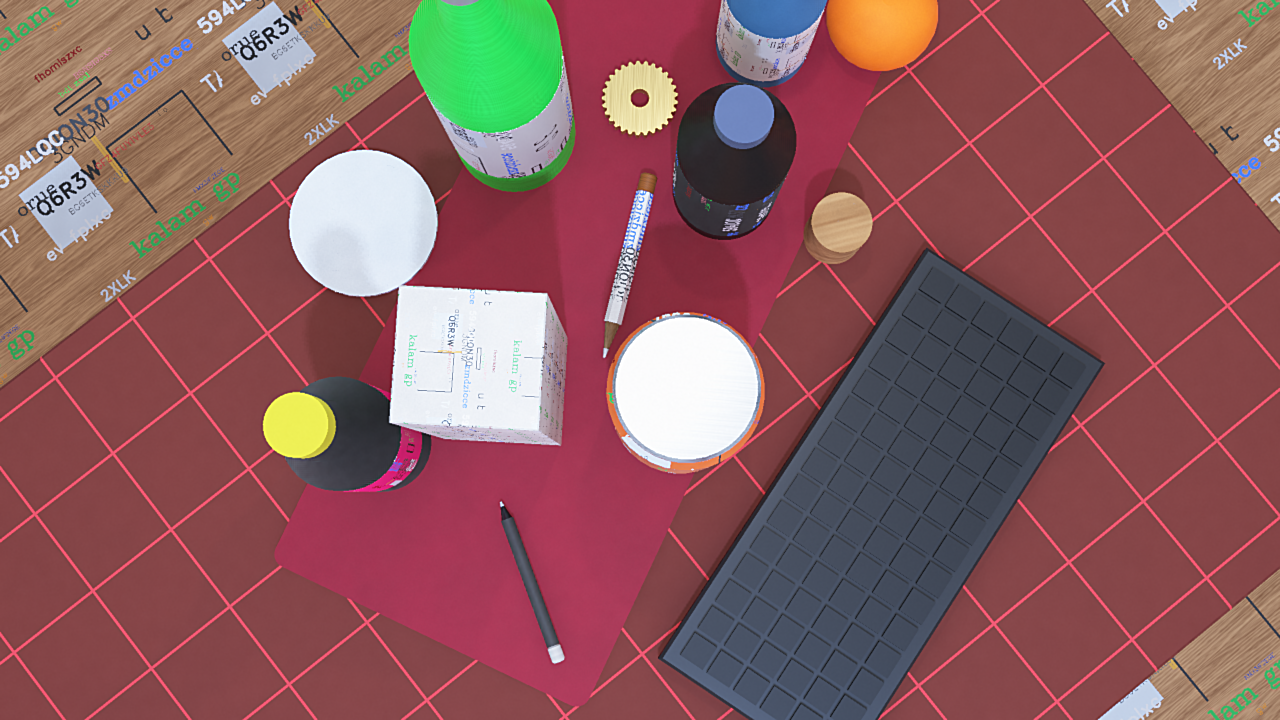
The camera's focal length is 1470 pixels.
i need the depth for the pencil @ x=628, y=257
about 90.9 cm
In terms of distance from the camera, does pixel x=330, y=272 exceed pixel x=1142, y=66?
nope
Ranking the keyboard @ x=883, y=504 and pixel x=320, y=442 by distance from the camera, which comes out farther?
the keyboard @ x=883, y=504
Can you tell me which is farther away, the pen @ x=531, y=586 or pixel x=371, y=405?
the pen @ x=531, y=586
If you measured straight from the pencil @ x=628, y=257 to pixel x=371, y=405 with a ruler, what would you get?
about 21.8 cm
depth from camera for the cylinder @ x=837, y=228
about 87.6 cm
